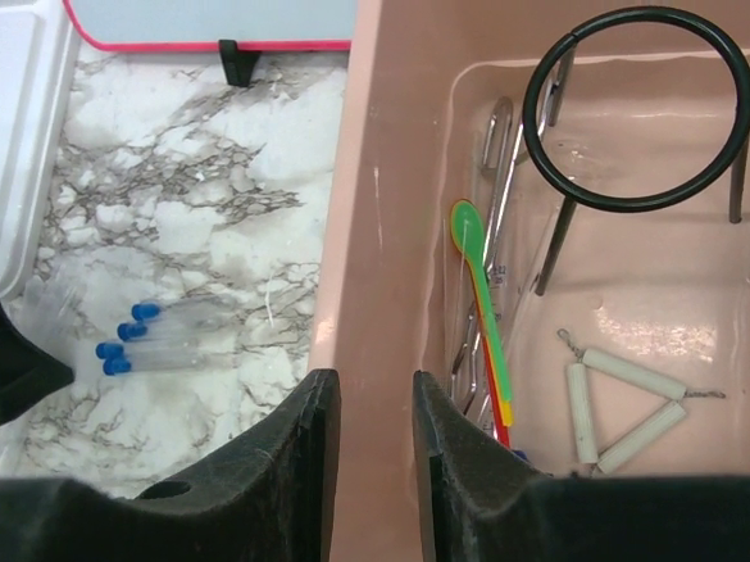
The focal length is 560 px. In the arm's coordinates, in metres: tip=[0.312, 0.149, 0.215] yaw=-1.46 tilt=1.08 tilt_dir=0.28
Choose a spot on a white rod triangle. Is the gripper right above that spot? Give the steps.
White rod triangle: pixel (625, 406)
Spot straight below the gripper: (479, 397)
Error right in the image ≈ 0.077 m
Error up in the image ≈ -0.006 m
Image right, in the arm's axes = (cos(yaw), sin(yaw)) = (cos(-1.46), sin(-1.46)) = (0.111, -0.994)
Image up, in the arm's axes = (-sin(yaw), cos(yaw)) = (0.994, 0.111)
Move = error right × image right + error up × image up = 0.077 × (0.111, -0.994) + (-0.006) × (0.994, 0.111) = (0.003, -0.077) m
New position = tip + move = (0.312, 0.149) + (0.003, -0.077) = (0.315, 0.072) m
Distance to move = √(0.003² + (-0.077)²) = 0.077 m
Lined up (within 0.02 m)? 0.077 ≥ 0.02, so no
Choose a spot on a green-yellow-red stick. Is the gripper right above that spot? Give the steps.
Green-yellow-red stick: pixel (486, 303)
Spot straight below the gripper: (479, 397)
Error right in the image ≈ 0.008 m
Error up in the image ≈ 0.050 m
Image right, in the arm's axes = (cos(yaw), sin(yaw)) = (cos(-1.46), sin(-1.46)) = (0.111, -0.994)
Image up, in the arm's axes = (-sin(yaw), cos(yaw)) = (0.994, 0.111)
Move = error right × image right + error up × image up = 0.008 × (0.111, -0.994) + 0.050 × (0.994, 0.111) = (0.051, -0.002) m
New position = tip + move = (0.312, 0.149) + (0.051, -0.002) = (0.363, 0.147) m
Distance to move = √(0.051² + (-0.002)²) = 0.051 m
Lined up (within 0.02 m)? 0.051 ≥ 0.02, so no
